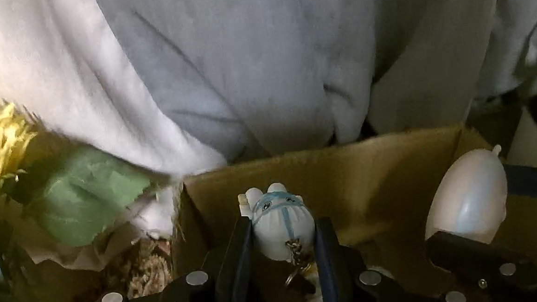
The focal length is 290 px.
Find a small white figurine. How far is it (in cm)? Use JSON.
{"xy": [279, 215], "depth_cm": 11.1}
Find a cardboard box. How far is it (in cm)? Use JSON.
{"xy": [374, 188], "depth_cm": 22.8}
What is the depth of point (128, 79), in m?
0.226
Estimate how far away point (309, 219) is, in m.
0.113
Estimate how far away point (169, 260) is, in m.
0.291
